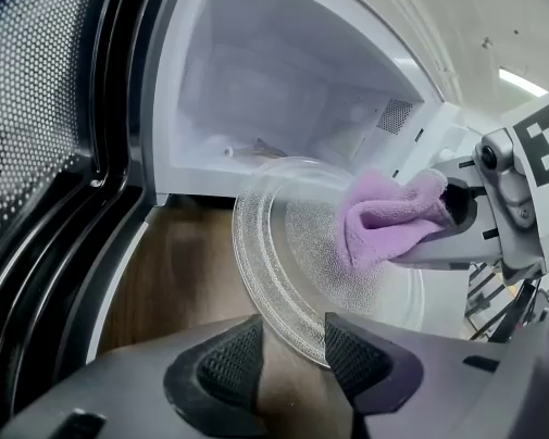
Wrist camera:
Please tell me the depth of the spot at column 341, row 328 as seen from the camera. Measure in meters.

0.067 metres

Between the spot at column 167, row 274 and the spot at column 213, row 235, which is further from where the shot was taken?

the spot at column 213, row 235

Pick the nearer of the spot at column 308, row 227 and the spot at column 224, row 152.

the spot at column 308, row 227

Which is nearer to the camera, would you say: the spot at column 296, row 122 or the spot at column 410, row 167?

the spot at column 410, row 167

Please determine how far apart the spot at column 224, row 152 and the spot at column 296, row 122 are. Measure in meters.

0.262 metres

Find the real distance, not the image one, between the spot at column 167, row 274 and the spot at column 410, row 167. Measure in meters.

0.347 metres

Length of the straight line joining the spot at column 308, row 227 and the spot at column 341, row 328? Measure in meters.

0.102 metres

